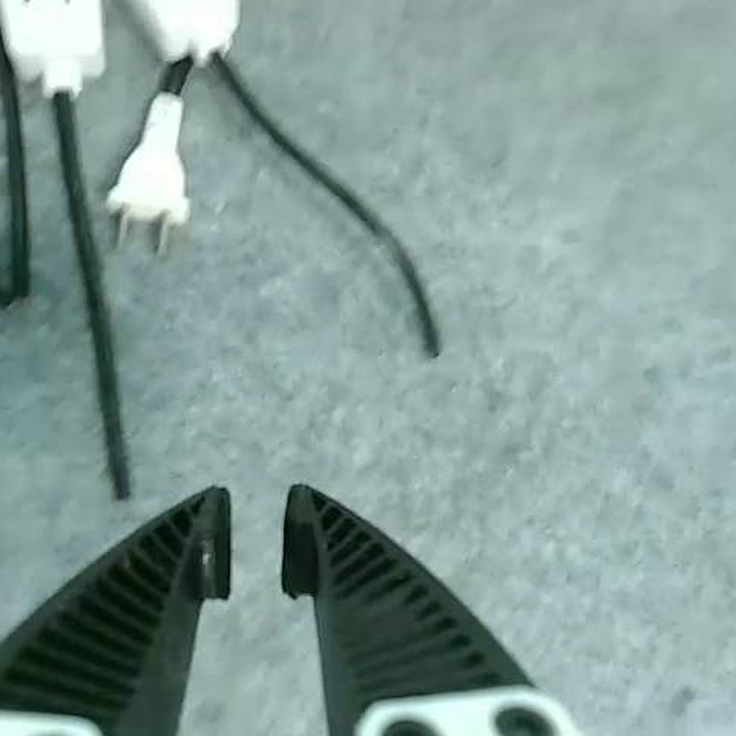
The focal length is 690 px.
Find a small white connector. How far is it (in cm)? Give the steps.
Position in the image: (149, 192)
Opposite edges: (126, 160), (184, 188)
Size in pixels = sqrt((184 - 126)^2 + (188 - 160)^2) = 64 px
Actual size ≈ 1.9 cm
Distance = focal length * actual size / size in pixels = 690 * 1.9 / 64 = 20.5 cm
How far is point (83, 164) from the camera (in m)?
0.217
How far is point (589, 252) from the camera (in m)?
0.245
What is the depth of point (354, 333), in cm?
22.6
